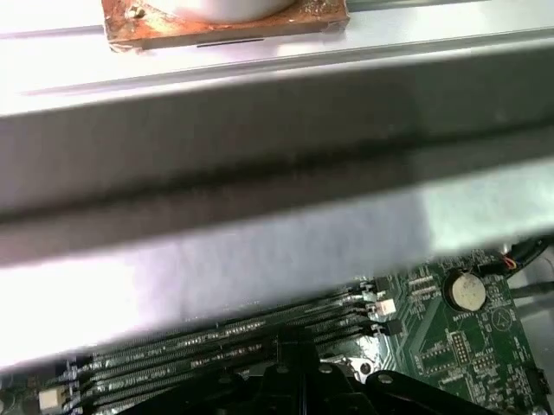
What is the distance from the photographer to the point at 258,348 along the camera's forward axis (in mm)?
165

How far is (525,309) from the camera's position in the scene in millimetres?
209

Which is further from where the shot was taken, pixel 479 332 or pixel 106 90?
pixel 106 90

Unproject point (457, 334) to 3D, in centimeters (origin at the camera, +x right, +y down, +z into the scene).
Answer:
(9.8, 6.6, 18.3)

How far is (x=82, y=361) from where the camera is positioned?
148 millimetres

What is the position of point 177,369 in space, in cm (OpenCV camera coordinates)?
(-4.5, 7.4, 15.8)

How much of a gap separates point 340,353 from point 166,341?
0.085 m

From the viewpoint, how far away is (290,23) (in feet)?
0.736

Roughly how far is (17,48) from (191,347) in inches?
7.86

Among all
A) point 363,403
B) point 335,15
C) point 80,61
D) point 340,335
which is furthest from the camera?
point 335,15

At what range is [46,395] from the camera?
133 millimetres

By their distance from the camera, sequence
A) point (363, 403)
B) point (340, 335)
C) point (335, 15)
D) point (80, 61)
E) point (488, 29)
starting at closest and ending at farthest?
point (363, 403) → point (340, 335) → point (80, 61) → point (335, 15) → point (488, 29)

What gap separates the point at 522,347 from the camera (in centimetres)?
18.7

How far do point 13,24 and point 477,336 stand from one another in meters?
0.322

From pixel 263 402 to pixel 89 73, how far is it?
207mm

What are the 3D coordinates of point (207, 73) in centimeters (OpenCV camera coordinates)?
(-4.4, -8.8, 22.0)

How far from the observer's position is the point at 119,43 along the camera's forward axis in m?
0.204

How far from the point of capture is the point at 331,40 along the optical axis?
23.5cm

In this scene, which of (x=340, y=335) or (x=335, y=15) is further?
(x=335, y=15)

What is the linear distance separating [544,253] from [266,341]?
191 mm

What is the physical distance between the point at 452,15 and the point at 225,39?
17.2cm

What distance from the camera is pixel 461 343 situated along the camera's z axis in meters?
0.182

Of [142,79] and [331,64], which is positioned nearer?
[142,79]
